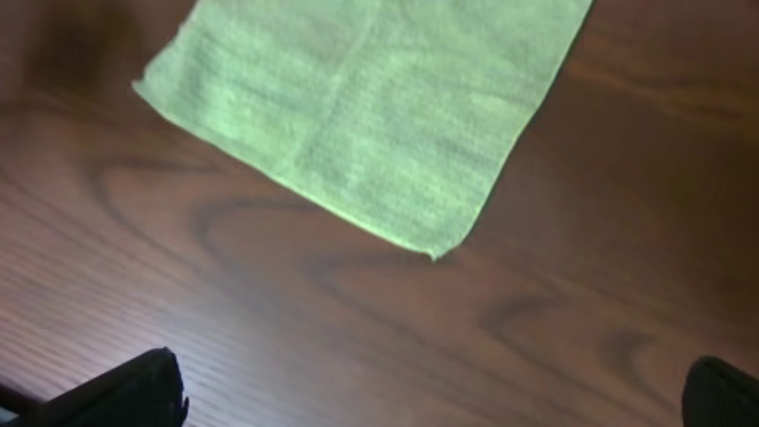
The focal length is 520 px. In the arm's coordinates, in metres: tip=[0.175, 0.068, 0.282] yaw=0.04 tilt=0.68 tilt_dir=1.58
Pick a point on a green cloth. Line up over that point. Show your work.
Green cloth: at (357, 65)
Spot straight below the gripper: (419, 355)
Gap right in the picture ≈ -0.054 m
Gap up in the picture ≈ 0.227 m
Picture right, in the arm's axes = (cos(yaw), sin(yaw)) = (cos(0.04), sin(0.04)) = (0.999, 0.040)
Picture up, in the arm's axes = (-sin(yaw), cos(yaw)) = (-0.040, 0.999)
Move = gap right × picture right + gap up × picture up = -0.054 × (0.999, 0.040) + 0.227 × (-0.040, 0.999) = (-0.063, 0.225) m
New position = tip + move = (0.175, 0.068) + (-0.063, 0.225) = (0.112, 0.293) m
Length of the move = √((-0.063)² + 0.225²) = 0.234 m
Lined up before moving (within 0.02 m)? 0.234 ≥ 0.02, so no
